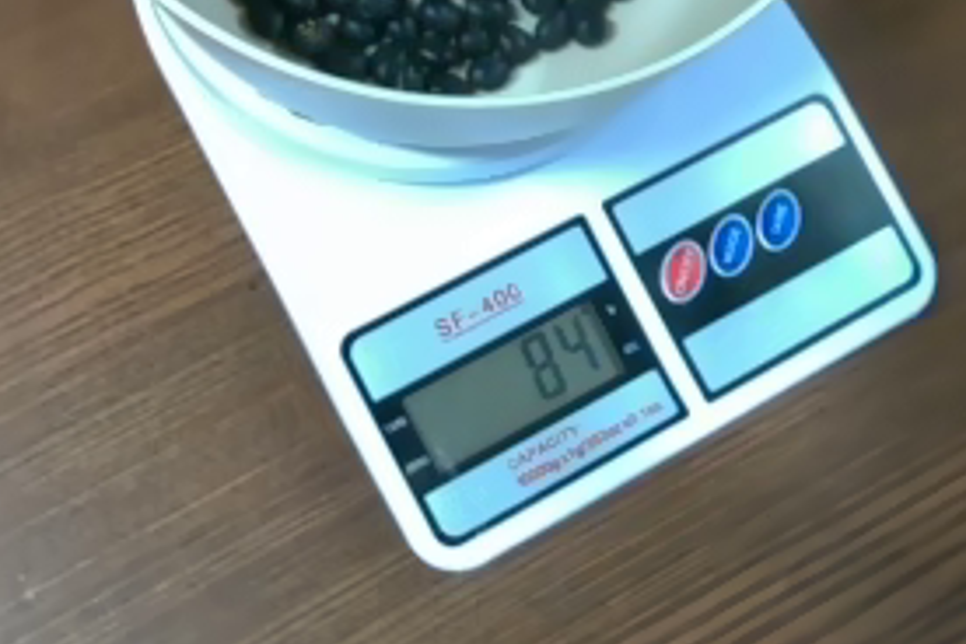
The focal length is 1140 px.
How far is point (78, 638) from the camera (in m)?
0.27
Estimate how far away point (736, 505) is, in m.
0.29
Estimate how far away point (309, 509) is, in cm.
27.8
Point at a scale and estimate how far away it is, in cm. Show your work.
Position in the image: (565, 295)
Opposite edges: (279, 293), (795, 20)
Apparent size = sqrt((795 - 279)^2 + (293 - 20)^2) = 584 px
Physical size ≈ 15.0 cm
Depth = focal length * physical size / apparent size = 1140 * 15.0 / 584 = 29.3 cm
